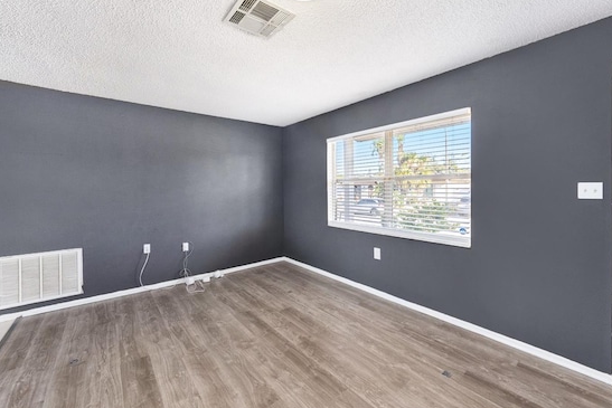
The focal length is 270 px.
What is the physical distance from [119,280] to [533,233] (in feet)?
14.0

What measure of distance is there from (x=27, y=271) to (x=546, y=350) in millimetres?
4726

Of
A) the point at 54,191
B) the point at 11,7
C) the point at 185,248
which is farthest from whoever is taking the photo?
the point at 185,248

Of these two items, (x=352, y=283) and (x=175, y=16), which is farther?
(x=352, y=283)

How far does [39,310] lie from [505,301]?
4.49m

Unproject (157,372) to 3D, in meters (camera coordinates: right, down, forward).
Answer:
(-1.06, 1.19, 1.92)

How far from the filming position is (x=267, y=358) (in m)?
2.09

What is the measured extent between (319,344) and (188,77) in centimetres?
277

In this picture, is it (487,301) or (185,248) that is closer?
(487,301)

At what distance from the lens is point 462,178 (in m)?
2.51

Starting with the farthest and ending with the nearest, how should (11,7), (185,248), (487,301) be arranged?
(185,248), (487,301), (11,7)

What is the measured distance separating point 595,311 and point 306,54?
280cm

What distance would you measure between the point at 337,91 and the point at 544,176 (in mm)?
2059

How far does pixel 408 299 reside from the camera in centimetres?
293

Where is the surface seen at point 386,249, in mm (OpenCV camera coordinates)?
(939, 527, 3147)

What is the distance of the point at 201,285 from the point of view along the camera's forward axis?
360cm

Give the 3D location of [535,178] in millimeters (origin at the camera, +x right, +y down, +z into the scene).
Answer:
(1777, -206, 2082)

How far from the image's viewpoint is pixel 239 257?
428 cm

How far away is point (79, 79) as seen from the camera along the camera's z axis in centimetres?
258

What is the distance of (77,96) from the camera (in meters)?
2.94

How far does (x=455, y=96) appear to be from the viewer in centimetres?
249

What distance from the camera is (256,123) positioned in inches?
174

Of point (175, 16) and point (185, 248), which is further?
point (185, 248)
